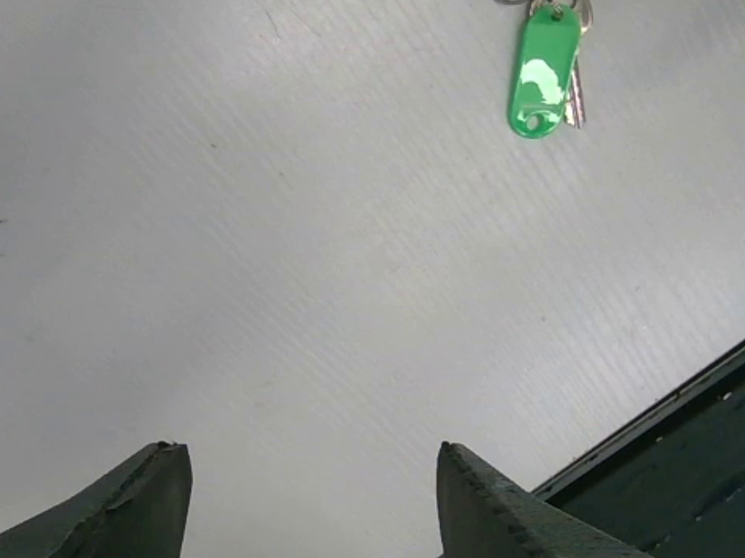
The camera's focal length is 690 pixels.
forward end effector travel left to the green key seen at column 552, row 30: 7.1 inches.
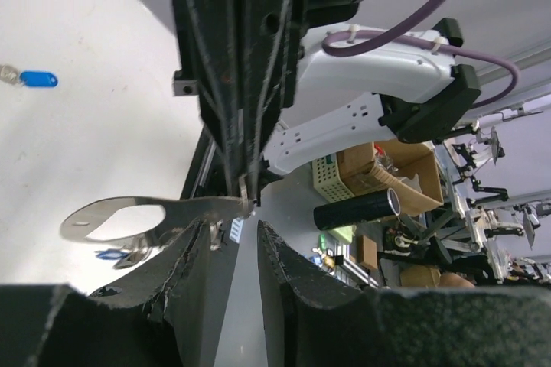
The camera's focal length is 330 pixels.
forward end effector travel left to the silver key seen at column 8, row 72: 12.0 inches.
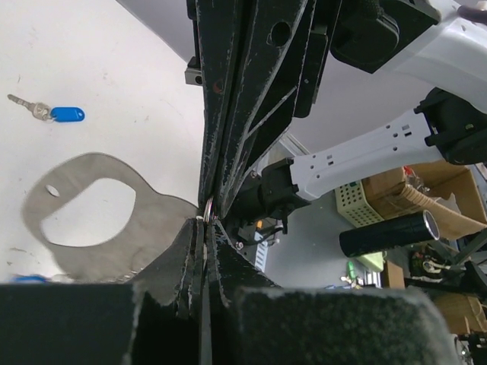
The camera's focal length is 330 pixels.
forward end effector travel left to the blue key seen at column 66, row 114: 11.5 inches.
